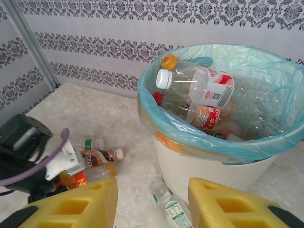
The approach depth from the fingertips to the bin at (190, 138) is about 123 mm.
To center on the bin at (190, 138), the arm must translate right.
